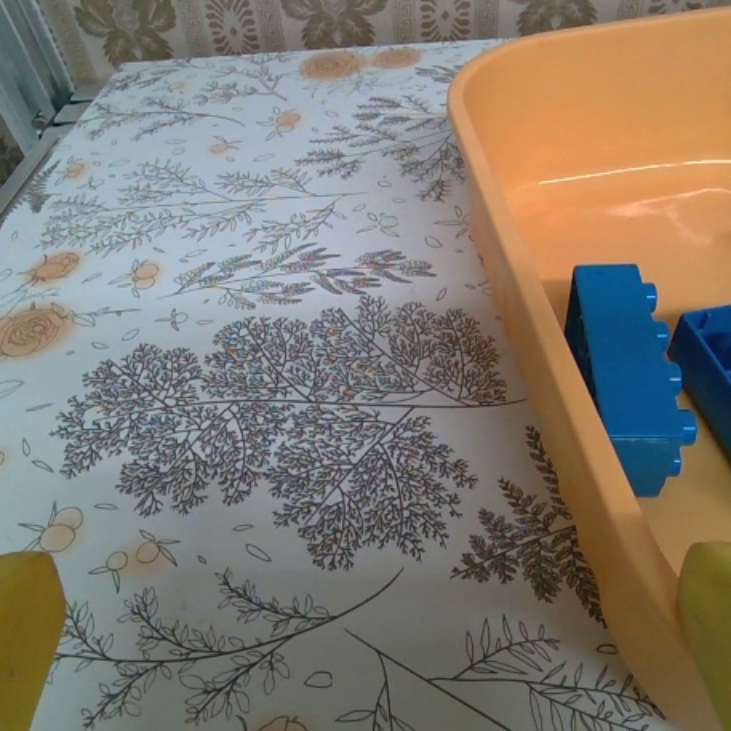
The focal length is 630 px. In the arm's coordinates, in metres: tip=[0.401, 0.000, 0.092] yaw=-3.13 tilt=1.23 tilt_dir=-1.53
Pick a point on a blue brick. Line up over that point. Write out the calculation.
Blue brick: pixel (616, 339)
Where the gripper would land: (398, 712)
Error right in the picture: about 0.067 m
Error up in the picture: about 0.080 m
Picture right, in the arm's axes = (cos(yaw), sin(yaw)) = (cos(-3.13), sin(-3.13)) = (-1.000, -0.012)
Picture up, in the arm's axes = (-sin(yaw), cos(yaw)) = (0.012, -1.000)
Move = error right * picture right + error up * picture up = 0.067 * (-1.000, -0.012) + 0.080 * (0.012, -1.000) = (-0.066, -0.081) m
Target = tip + move = (0.401, 0.000) + (-0.066, -0.081) = (0.335, -0.081) m
Distance to move = sqrt((-0.066)^2 + (-0.081)^2) = 0.104 m
Already lined up (within 0.02 m)? 0.104 >= 0.02, so no
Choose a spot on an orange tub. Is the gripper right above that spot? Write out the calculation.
Orange tub: pixel (663, 143)
Where the gripper would land: (398, 712)
Error right in the picture: about 0.122 m
Error up in the picture: about 0.200 m
Picture right, in the arm's axes = (cos(yaw), sin(yaw)) = (cos(-3.13), sin(-3.13)) = (-1.000, -0.012)
Picture up, in the arm's axes = (-sin(yaw), cos(yaw)) = (0.012, -1.000)
Move = error right * picture right + error up * picture up = 0.122 * (-1.000, -0.012) + 0.200 * (0.012, -1.000) = (-0.120, -0.201) m
Target = tip + move = (0.401, 0.000) + (-0.120, -0.201) = (0.281, -0.201) m
Distance to move = sqrt((-0.120)^2 + (-0.201)^2) = 0.234 m
Lined up (within 0.02 m)? 0.234 >= 0.02, so no
